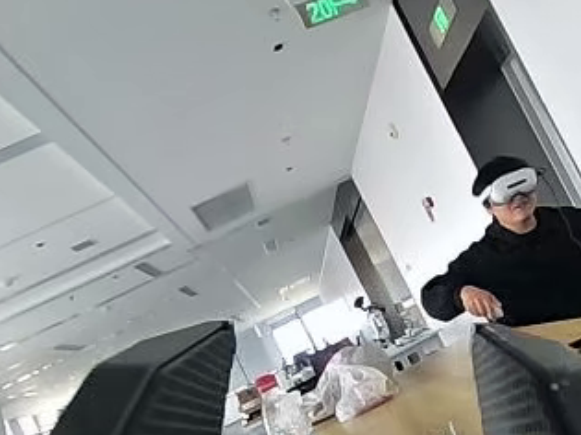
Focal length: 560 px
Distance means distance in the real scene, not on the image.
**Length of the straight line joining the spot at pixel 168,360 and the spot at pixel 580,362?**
0.055 m.

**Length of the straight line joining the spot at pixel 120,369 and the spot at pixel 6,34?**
2.400 m.

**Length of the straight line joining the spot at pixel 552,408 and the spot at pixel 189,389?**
0.049 m.

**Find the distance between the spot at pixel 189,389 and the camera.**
0.079 m.

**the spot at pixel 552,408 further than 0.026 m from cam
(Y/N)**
Y.

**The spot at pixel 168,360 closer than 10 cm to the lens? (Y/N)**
Y.

